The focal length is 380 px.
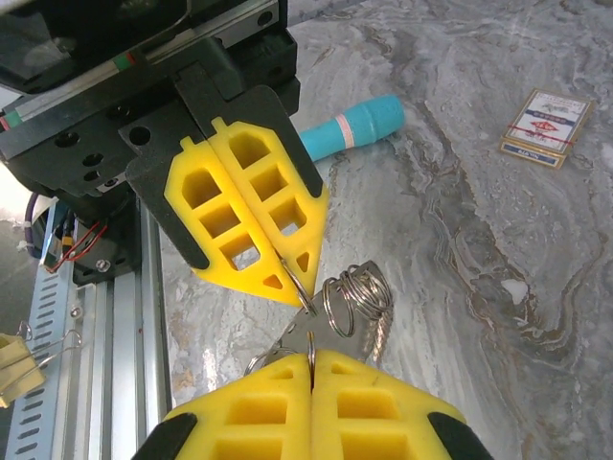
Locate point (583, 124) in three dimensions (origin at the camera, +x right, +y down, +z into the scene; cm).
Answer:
(26.9, -10.4, 36.0)

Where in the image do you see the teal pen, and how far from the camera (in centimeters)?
[349,129], 39.1 centimeters

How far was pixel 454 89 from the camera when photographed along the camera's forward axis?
0.45m

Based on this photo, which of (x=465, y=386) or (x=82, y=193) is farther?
(x=465, y=386)

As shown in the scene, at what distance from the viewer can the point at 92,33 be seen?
0.09 m

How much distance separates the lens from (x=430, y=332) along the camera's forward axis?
294 millimetres

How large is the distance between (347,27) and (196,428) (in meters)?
0.62

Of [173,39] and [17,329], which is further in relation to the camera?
[17,329]

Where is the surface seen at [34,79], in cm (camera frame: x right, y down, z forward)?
(-7.6, -4.2, 10.2)

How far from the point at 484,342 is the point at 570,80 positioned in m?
0.34

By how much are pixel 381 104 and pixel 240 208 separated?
0.32 meters

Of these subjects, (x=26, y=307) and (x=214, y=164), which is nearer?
(x=214, y=164)

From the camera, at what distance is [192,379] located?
1.003 feet

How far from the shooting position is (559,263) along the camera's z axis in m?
0.31

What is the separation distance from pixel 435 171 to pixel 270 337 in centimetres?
23.2

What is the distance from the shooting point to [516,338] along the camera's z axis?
0.916 ft

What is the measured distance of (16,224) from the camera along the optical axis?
45.3cm

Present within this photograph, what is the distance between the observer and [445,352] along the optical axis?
0.928 feet
